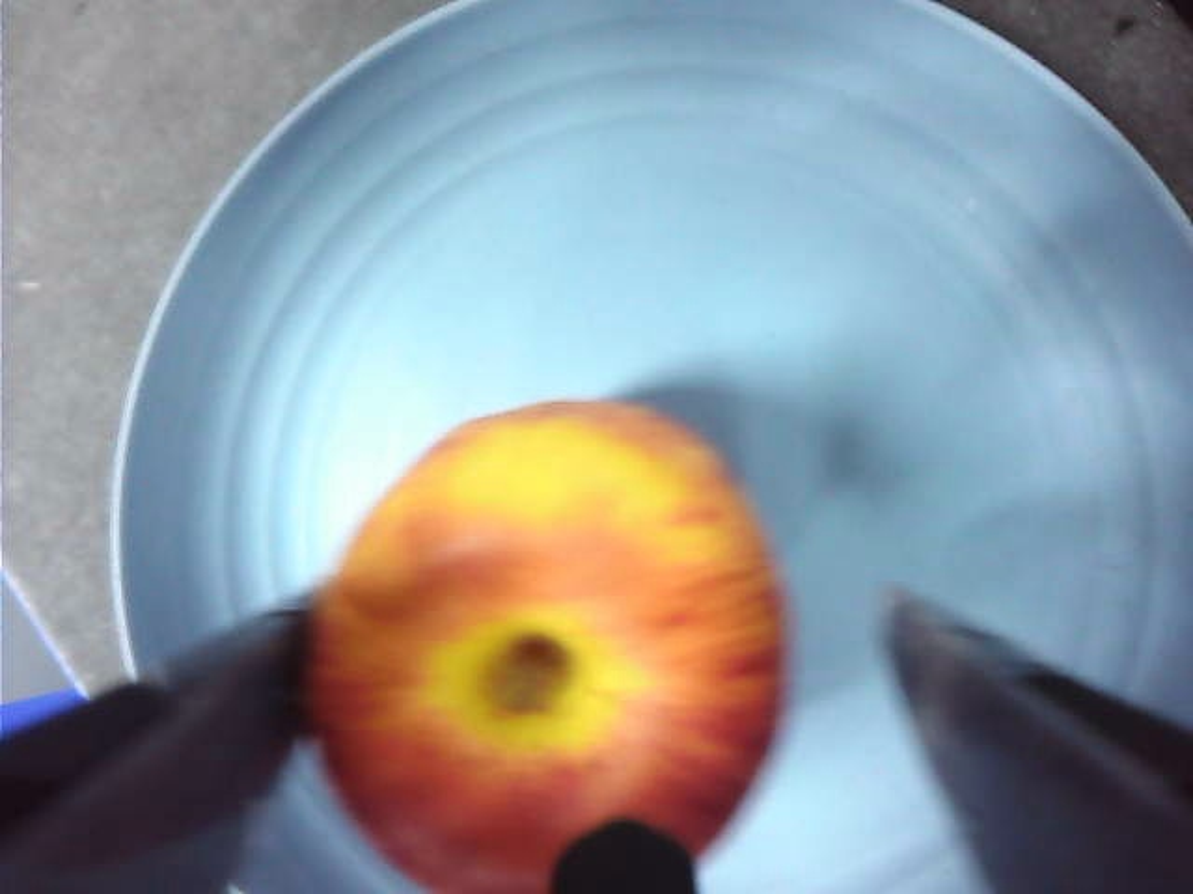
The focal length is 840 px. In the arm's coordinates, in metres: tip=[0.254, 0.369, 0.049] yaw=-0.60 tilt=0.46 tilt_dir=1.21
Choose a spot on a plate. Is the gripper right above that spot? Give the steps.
Plate: at (653, 244)
Spot straight below the gripper: (610, 606)
Error right in the picture ≈ 0.004 m
Error up in the picture ≈ 0.066 m
Picture right, in the arm's axes = (cos(yaw), sin(yaw)) = (cos(-0.60), sin(-0.60)) = (0.825, -0.565)
Picture up, in the arm's axes = (-sin(yaw), cos(yaw)) = (0.565, 0.825)
Move = error right * picture right + error up * picture up = 0.004 * (0.825, -0.565) + 0.066 * (0.565, 0.825) = (0.041, 0.052) m
New position = tip + move = (0.254, 0.369) + (0.041, 0.052) = (0.295, 0.421) m
Distance to move = sqrt(0.041^2 + 0.052^2) = 0.066 m
Lined up (within 0.02 m)? 0.066 >= 0.02, so no
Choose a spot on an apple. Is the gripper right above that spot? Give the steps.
Apple: at (550, 729)
Spot straight below the gripper: (610, 606)
Error right in the picture ≈ -0.003 m
Error up in the picture ≈ -0.011 m
Picture right, in the arm's axes = (cos(yaw), sin(yaw)) = (cos(-0.60), sin(-0.60)) = (0.825, -0.565)
Picture up, in the arm's axes = (-sin(yaw), cos(yaw)) = (0.565, 0.825)
Move = error right * picture right + error up * picture up = -0.003 * (0.825, -0.565) + (-0.011) * (0.565, 0.825) = (-0.009, -0.007) m
New position = tip + move = (0.254, 0.369) + (-0.009, -0.007) = (0.245, 0.362) m
Distance to move = sqrt((-0.009)^2 + (-0.007)^2) = 0.011 m
Lined up (within 0.02 m)? 0.011 < 0.02, so yes
